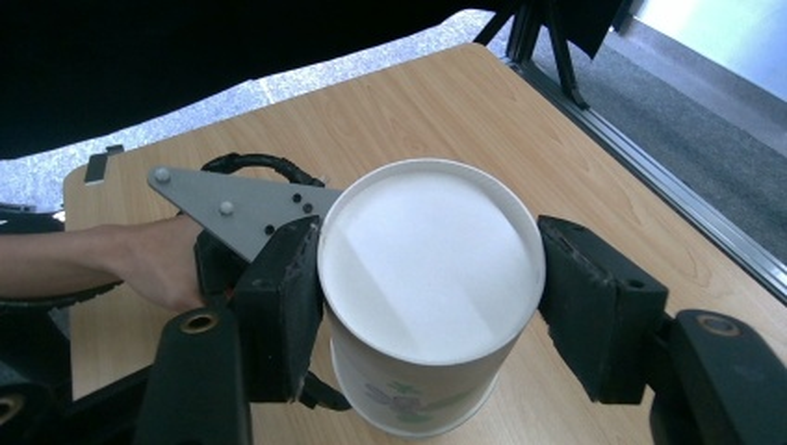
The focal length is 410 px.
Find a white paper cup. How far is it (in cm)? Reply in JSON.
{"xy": [429, 254], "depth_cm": 9.3}
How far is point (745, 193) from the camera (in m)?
1.204
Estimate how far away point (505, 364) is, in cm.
34.7
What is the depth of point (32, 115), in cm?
105.9
